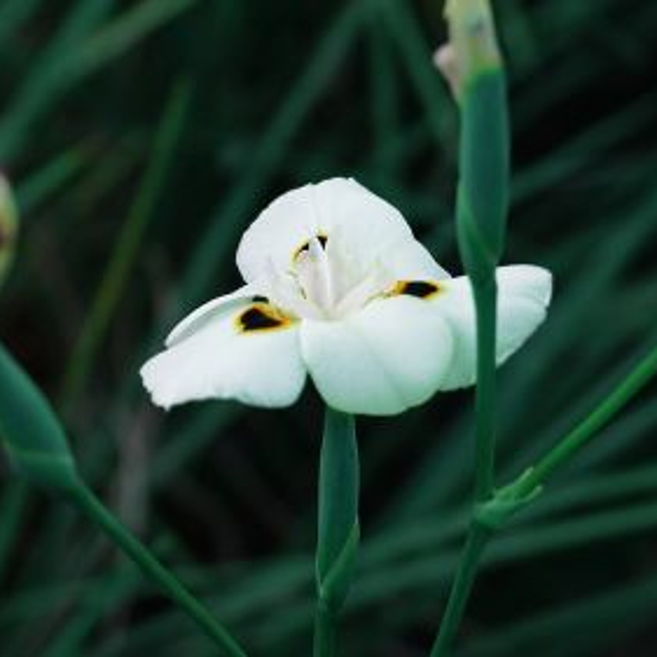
Input: What would a ruler say the white flower at (337, 314) is, lengthwise? (in centimetres)
Output: about 6.4 centimeters
Input: Let me know the depth of the thin stem at (485, 386). (in centimetres)
Output: about 33.4 centimeters
Input: Calculate the distance from the thin stem at (485, 386) to the white flower at (337, 314). (in centimetres)
Output: about 5.5 centimeters
